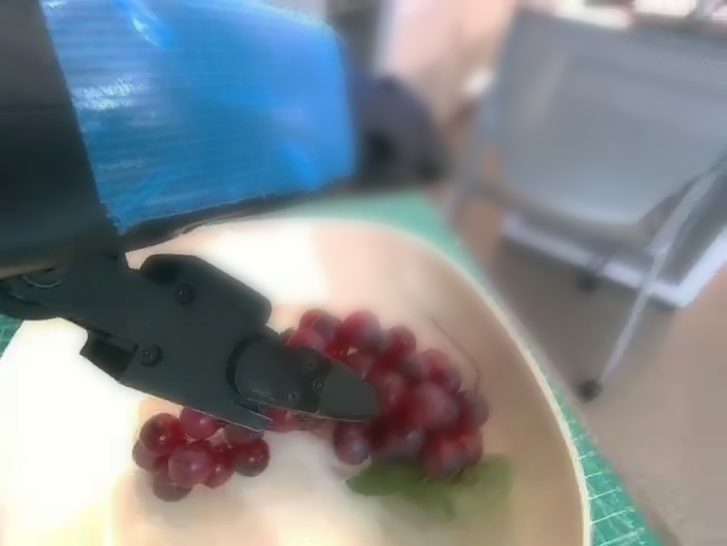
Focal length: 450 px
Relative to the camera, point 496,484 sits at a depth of 0.211 m.
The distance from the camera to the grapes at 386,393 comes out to 0.202 m.
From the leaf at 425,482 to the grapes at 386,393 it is 0.051 m.
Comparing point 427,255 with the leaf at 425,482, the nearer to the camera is the leaf at 425,482.
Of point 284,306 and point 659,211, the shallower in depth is point 284,306.
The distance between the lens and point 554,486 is 0.191 m.
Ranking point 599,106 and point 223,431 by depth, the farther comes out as point 599,106.
